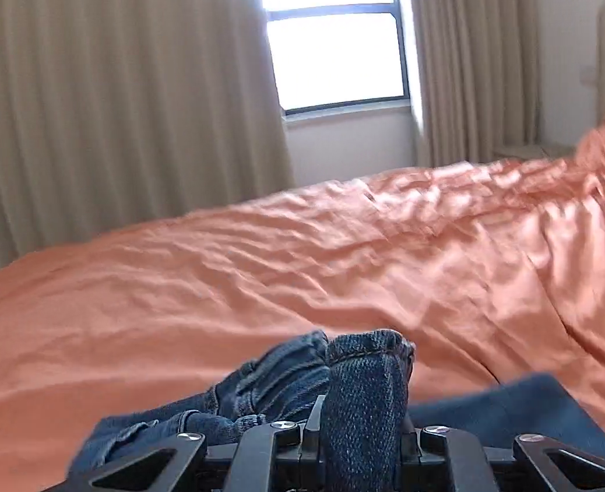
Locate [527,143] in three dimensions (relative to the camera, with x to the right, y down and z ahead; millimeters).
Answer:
(1048, -525, 1858)

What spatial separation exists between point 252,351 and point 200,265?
30.0 centimetres

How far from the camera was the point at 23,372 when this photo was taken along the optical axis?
18.33 inches

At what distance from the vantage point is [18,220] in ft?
4.815

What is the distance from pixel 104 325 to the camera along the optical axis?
0.566m

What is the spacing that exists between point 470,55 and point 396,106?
0.398 meters

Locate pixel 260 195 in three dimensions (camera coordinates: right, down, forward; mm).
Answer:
(-159, -189, 1629)

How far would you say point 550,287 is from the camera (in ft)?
1.576

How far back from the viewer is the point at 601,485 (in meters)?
0.063

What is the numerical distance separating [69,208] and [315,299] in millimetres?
1335

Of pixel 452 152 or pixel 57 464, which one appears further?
pixel 452 152

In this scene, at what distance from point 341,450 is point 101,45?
5.530ft

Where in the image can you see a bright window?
(334,14)

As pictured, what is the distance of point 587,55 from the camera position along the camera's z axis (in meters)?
1.435

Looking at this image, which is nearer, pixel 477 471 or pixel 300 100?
pixel 477 471

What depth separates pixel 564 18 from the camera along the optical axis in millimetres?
1497

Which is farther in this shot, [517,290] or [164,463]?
[517,290]

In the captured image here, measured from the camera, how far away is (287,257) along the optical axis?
700 millimetres
